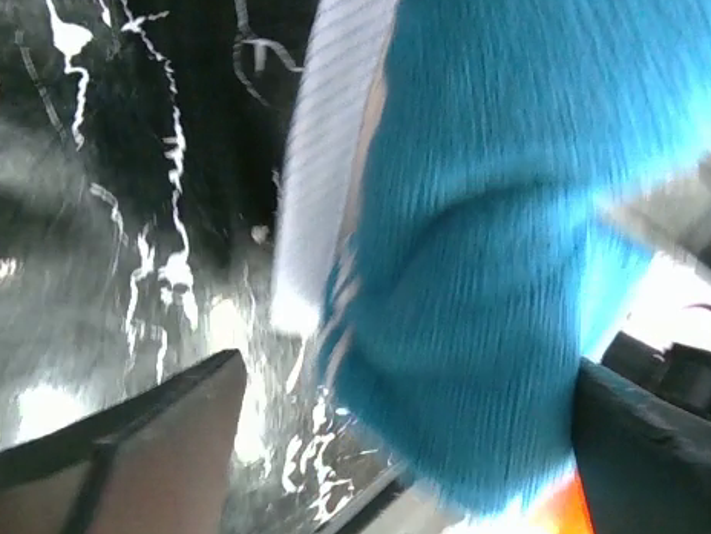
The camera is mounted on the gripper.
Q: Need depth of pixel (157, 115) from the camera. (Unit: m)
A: 0.161
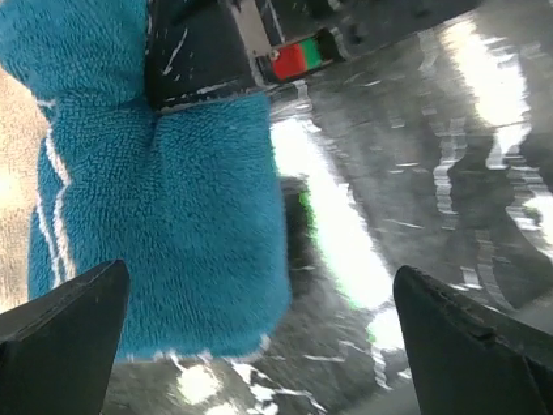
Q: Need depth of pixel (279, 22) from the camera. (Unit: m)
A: 0.079
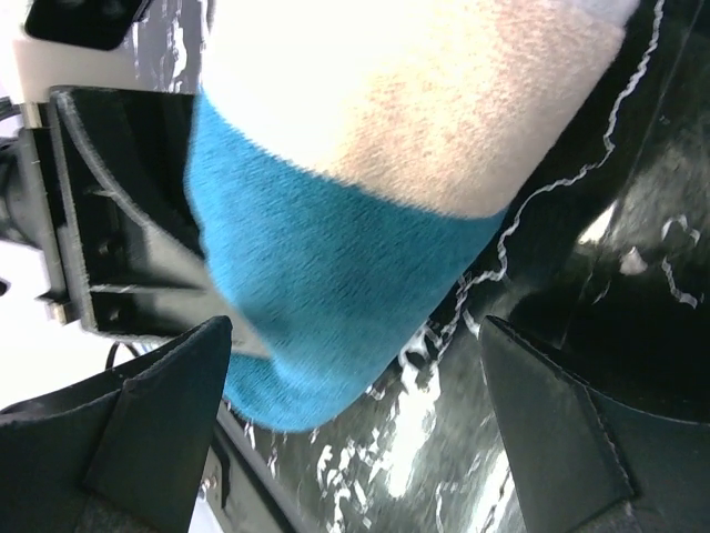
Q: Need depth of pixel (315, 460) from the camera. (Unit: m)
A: 0.280
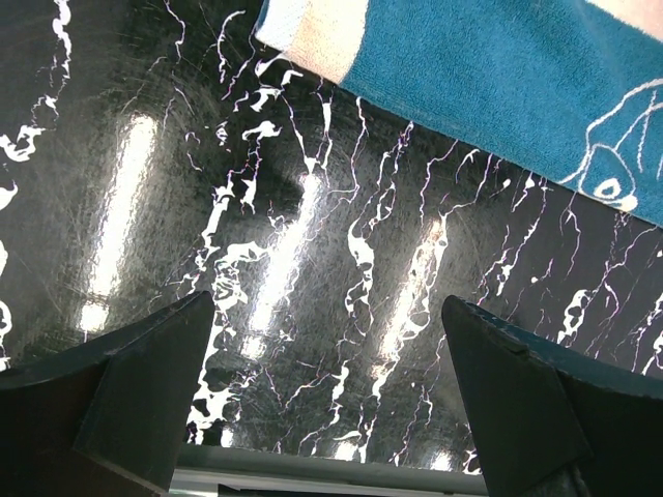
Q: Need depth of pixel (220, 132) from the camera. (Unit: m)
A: 0.238
